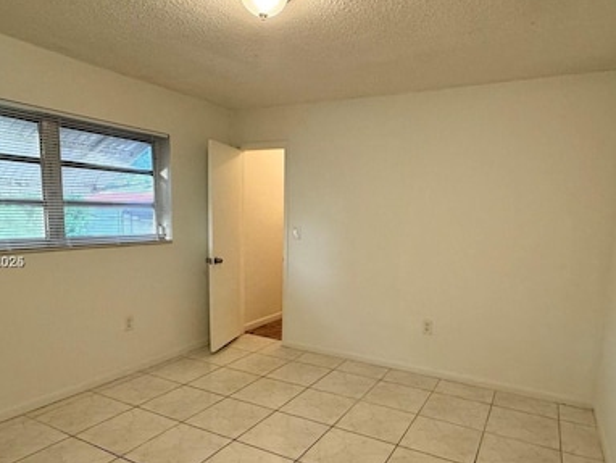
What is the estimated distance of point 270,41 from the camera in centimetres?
248

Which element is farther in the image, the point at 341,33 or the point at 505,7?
the point at 341,33

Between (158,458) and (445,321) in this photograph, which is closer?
(158,458)

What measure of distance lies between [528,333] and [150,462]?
2.74 metres

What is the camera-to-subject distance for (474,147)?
3.07 metres

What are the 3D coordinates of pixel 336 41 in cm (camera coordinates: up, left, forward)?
(111, -19, 243)

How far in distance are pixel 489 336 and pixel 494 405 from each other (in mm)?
540

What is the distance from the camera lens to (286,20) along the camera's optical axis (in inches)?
86.8

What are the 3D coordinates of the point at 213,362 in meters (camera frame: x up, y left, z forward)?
(-1.24, 0.86, 3.63)

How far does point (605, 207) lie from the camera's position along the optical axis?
2.61 metres

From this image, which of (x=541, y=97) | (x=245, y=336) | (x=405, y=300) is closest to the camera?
(x=541, y=97)

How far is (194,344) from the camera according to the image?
3.95 m

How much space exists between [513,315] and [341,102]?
7.73 ft

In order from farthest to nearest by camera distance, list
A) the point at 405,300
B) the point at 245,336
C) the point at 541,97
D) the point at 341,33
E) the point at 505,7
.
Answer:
1. the point at 245,336
2. the point at 405,300
3. the point at 541,97
4. the point at 341,33
5. the point at 505,7

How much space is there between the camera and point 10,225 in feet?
8.85

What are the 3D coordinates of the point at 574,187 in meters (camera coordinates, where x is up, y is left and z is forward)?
(0.30, -1.92, 2.70)

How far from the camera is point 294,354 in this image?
12.7 ft

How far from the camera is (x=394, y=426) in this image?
2467mm

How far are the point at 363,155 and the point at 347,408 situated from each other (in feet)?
7.01

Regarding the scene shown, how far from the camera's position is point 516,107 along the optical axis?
2.91 meters

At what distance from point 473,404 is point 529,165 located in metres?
1.84

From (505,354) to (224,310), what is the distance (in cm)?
263
